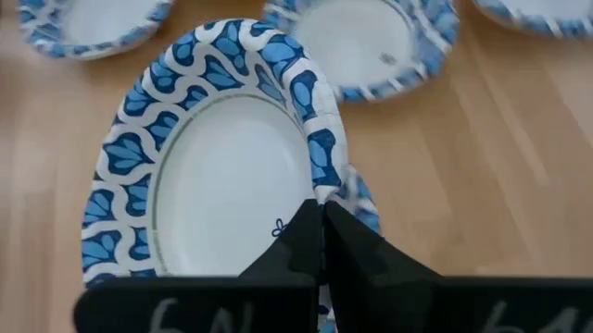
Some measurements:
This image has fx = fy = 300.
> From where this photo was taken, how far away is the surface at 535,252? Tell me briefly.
Estimated at 24.5 centimetres.
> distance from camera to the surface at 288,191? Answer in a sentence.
It's about 14.8 centimetres away.
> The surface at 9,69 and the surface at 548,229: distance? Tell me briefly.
Roughly 61.1 centimetres in a straight line.
